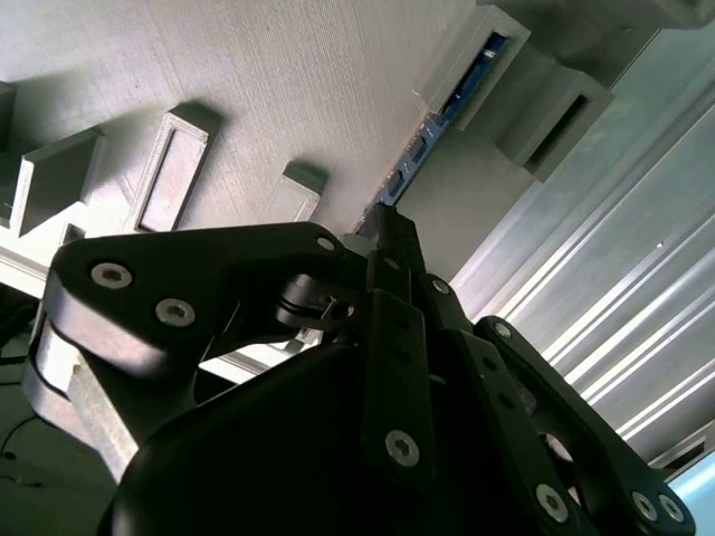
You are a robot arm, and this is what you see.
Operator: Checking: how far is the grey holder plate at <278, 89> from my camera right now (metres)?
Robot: 0.16
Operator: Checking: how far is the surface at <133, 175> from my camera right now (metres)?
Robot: 0.18
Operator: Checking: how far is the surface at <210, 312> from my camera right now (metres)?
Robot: 0.08
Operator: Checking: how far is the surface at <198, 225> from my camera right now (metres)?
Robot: 0.20
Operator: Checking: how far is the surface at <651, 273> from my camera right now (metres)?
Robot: 0.21
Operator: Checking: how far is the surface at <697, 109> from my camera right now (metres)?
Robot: 0.17
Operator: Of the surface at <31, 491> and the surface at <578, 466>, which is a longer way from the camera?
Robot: surface at <31, 491>
